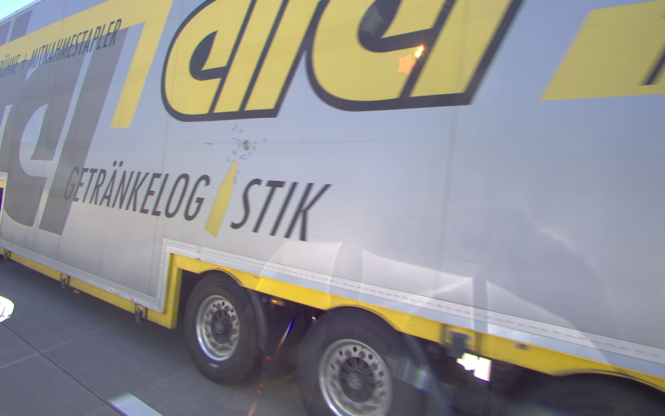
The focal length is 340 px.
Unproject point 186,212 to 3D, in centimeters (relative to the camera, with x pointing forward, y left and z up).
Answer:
(306, 132, 4)

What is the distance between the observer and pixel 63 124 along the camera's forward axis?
4341mm

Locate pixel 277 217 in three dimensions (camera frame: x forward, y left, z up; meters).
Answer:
(2.49, 0.41, 0.00)

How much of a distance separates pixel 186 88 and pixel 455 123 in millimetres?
2456

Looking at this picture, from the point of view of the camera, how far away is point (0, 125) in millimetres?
5503

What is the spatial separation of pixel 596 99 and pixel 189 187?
2.86m

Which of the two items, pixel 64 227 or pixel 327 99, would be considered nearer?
pixel 327 99

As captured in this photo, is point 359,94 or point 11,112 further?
point 11,112

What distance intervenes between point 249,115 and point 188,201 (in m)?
0.91

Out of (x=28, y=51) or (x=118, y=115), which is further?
(x=28, y=51)

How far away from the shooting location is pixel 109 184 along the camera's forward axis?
370 cm

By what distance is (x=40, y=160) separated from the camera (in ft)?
15.2

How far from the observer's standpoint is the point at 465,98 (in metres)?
1.89

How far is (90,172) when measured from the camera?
392 centimetres

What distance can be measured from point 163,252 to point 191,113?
1.25m

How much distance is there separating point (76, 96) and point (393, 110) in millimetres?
4226

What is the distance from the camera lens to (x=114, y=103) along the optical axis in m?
3.73

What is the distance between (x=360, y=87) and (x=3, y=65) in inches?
262

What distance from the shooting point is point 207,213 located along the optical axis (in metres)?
2.91

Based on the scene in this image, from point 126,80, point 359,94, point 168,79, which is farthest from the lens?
point 126,80

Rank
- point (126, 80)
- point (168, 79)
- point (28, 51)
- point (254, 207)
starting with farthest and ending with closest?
point (28, 51) > point (126, 80) > point (168, 79) > point (254, 207)

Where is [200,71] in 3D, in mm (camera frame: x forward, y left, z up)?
(3046, 1193, 1248)

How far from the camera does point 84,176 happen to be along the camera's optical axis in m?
4.01
